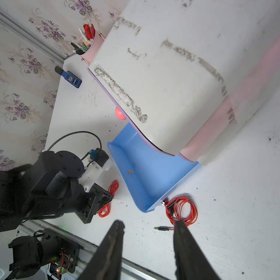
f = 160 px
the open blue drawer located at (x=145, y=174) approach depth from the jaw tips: 26 cm
